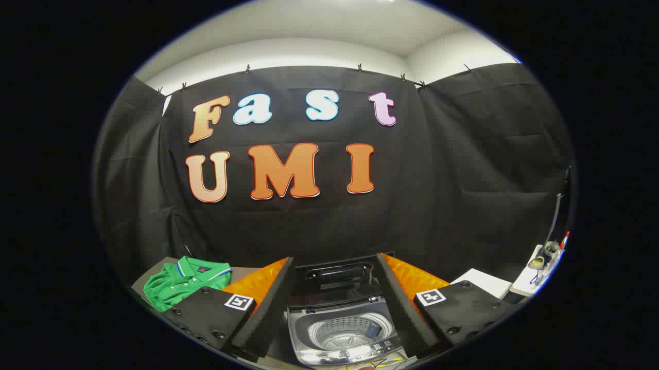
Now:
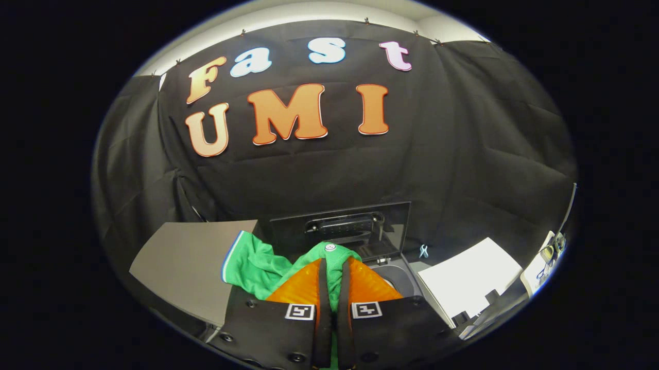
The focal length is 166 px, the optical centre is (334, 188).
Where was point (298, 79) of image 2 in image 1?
[295, 136]
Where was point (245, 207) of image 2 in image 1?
[237, 253]
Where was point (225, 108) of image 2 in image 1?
[226, 157]
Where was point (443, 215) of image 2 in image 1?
[427, 258]
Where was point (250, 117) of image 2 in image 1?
[250, 171]
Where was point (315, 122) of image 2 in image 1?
[309, 182]
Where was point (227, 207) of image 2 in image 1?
[220, 251]
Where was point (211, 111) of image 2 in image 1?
[212, 157]
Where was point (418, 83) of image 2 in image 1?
[401, 137]
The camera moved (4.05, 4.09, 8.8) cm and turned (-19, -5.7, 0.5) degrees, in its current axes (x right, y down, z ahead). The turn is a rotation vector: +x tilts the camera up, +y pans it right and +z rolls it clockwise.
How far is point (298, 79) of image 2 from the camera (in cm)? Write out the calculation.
Same point in image 1: (295, 136)
Lens distortion: too large to triangulate
Estimated depth ~ 64.1 cm
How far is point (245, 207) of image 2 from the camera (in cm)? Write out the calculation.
Same point in image 1: (237, 253)
Lens distortion: too large to triangulate
Estimated depth ~ 92.7 cm
